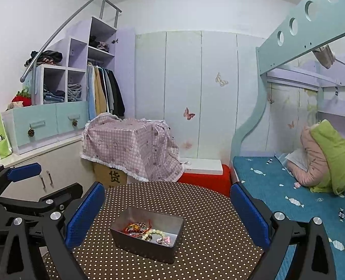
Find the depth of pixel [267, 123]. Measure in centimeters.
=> 149.0 cm.
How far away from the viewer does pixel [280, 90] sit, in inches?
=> 53.7 in.
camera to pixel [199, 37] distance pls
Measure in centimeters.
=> 143.7 cm.
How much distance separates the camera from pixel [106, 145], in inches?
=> 44.5 in.
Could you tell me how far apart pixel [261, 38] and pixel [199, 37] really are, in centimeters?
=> 71.7 cm.
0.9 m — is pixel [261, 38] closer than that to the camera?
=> No.
